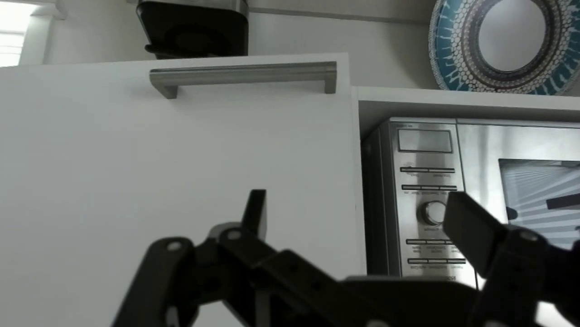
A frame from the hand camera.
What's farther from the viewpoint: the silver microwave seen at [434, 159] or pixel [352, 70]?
pixel [352, 70]
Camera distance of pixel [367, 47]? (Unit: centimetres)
86.3
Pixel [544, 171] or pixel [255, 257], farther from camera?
pixel [544, 171]
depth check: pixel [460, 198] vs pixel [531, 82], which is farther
pixel [531, 82]
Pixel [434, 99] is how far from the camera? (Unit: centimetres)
41.2
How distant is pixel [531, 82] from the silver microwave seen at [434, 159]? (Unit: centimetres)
62.8
